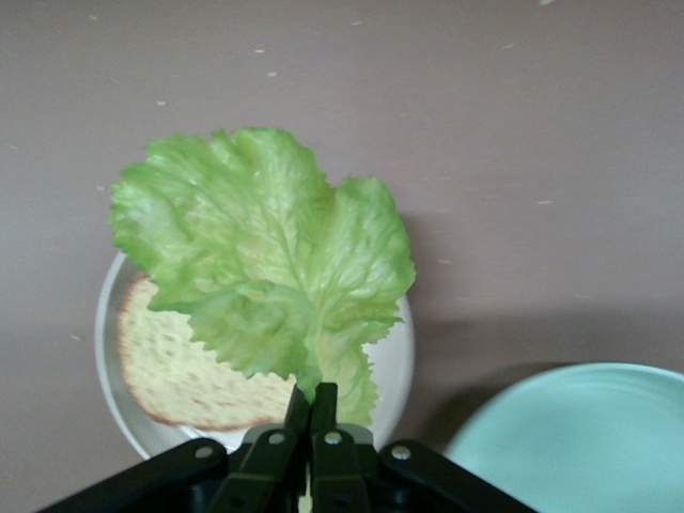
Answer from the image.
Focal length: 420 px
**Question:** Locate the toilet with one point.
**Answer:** No toilet in view.

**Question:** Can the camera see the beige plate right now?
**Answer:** Yes.

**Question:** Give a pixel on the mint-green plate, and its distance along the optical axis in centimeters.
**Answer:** 577,438, 24cm

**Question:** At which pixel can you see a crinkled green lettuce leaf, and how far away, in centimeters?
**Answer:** 267,246, 14cm

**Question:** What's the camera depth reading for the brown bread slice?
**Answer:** 24cm.

